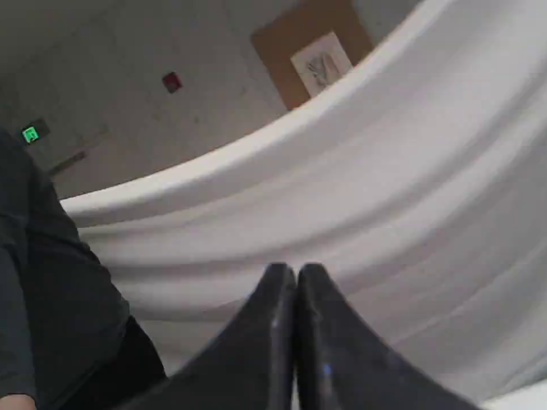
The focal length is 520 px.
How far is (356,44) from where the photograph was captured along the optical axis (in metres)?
3.98

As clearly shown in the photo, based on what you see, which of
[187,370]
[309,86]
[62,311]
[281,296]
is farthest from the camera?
[309,86]

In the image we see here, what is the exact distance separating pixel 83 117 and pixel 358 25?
2456 mm

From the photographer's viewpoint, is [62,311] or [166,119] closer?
[62,311]

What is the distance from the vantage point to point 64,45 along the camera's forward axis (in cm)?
447.7

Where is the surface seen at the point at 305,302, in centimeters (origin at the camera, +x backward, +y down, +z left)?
(-9.8, 1.8, -0.6)

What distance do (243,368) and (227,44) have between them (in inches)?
170.11

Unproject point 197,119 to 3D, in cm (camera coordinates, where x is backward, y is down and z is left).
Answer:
(-434.1, -71.7, 63.5)

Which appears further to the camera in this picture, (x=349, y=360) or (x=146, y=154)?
(x=146, y=154)

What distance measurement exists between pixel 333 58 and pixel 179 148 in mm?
1490

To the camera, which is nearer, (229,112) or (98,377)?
(98,377)

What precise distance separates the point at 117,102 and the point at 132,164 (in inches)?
21.35

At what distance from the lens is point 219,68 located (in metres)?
4.22

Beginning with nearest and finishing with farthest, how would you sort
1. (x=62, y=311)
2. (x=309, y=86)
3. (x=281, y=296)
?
(x=281, y=296), (x=62, y=311), (x=309, y=86)

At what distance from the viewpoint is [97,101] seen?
14.780 feet

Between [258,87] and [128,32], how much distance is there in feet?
3.94

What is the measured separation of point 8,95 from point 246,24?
2.24 m

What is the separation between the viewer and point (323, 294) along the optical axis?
10.0 centimetres

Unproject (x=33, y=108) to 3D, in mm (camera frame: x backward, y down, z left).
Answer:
(-4649, -851, 2103)

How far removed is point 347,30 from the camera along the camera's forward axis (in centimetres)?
397.3

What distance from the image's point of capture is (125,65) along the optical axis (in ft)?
14.40

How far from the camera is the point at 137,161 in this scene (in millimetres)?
4518

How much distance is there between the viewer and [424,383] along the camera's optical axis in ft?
0.22
